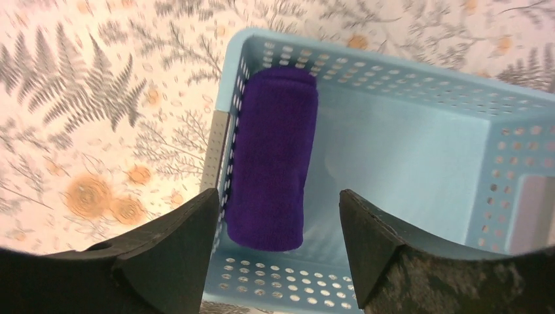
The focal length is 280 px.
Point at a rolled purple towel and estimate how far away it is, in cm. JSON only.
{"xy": [271, 157], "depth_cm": 22.9}
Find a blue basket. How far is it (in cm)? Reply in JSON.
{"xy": [406, 86], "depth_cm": 25.5}
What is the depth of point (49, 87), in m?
0.277
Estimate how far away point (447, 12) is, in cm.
30.5
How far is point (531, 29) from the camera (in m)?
0.313
